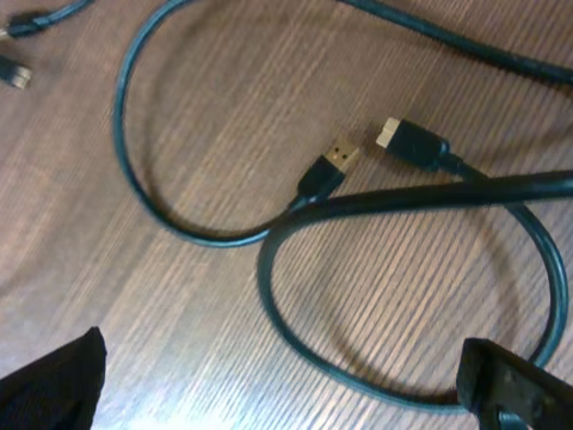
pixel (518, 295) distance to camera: 0.151 m
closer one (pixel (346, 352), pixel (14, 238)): Pixel (346, 352)
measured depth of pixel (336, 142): 0.177 m
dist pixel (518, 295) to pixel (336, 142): 0.098 m
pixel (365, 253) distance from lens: 0.170 m
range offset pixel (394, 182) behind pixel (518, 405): 0.094 m
